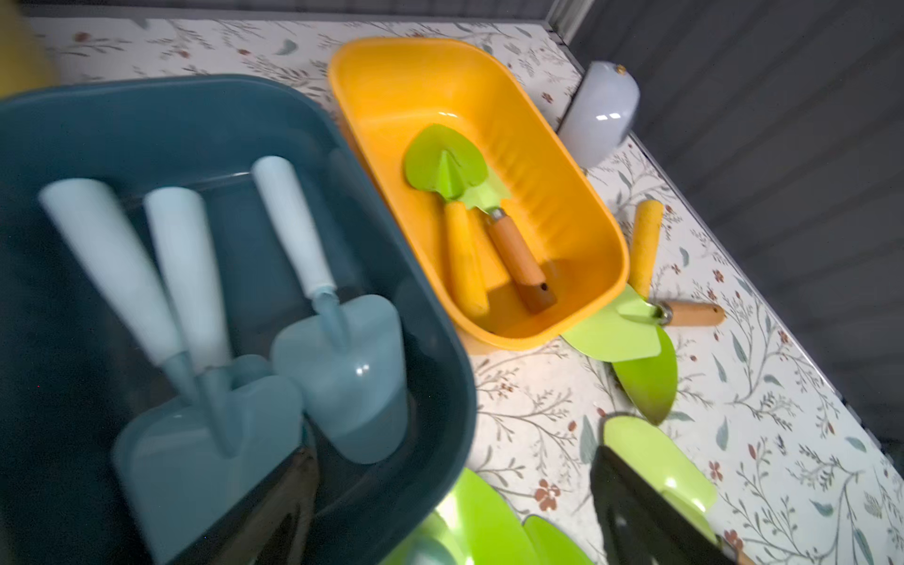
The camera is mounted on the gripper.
In this wrist-cam shot, is the dark teal plastic box near [142, 136] right of the fingers? Reply YES or NO. NO.
how far in front of the tool tip is the dark teal plastic box near [142, 136], along the approach Around 132 millimeters.
What is the up/down distance the TCP must travel in the tool frame to align with the dark teal plastic box near [142, 136]? Up by 76 millimeters.
